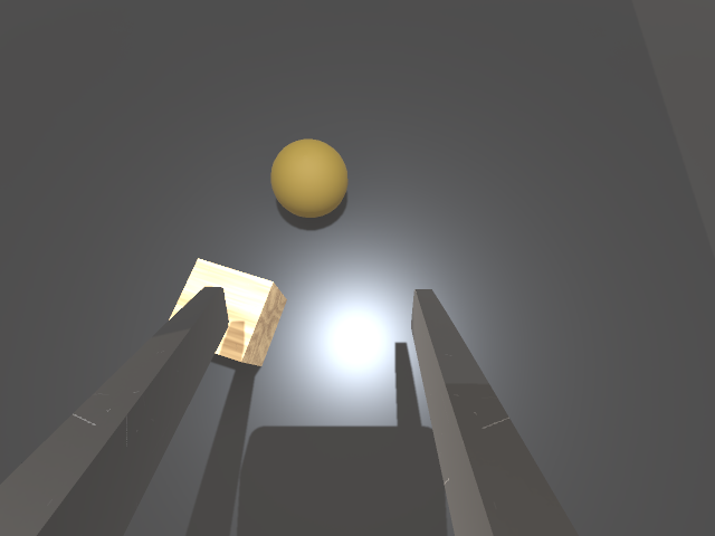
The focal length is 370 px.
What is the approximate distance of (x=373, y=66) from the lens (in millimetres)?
260

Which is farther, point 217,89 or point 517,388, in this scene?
point 217,89

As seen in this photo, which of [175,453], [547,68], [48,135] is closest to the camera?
[175,453]

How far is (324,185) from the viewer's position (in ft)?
0.626

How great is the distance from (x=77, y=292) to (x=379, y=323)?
171 millimetres

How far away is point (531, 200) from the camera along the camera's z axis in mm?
230

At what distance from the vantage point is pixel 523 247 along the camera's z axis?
8.68 inches

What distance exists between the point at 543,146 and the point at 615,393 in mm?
153

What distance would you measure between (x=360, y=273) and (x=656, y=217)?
0.185m

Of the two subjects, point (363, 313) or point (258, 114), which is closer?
point (363, 313)

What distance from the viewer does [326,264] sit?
21.6 centimetres

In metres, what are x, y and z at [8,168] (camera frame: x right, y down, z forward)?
(-0.219, -0.063, 0.232)

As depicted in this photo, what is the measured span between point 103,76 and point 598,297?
1.142ft

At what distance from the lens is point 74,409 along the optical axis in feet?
0.625

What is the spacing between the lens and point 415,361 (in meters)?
0.200

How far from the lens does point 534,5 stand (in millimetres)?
280

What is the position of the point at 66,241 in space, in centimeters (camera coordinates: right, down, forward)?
(-17.1, -1.5, 21.8)
